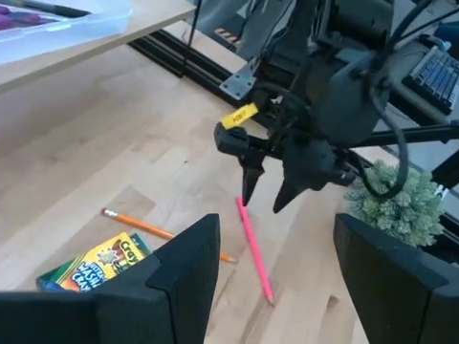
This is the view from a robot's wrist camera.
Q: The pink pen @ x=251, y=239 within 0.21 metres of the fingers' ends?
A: no
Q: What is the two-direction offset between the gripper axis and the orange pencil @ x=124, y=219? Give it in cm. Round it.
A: 17 centimetres left and 14 centimetres down
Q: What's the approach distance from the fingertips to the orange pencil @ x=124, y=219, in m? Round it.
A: approximately 0.26 metres
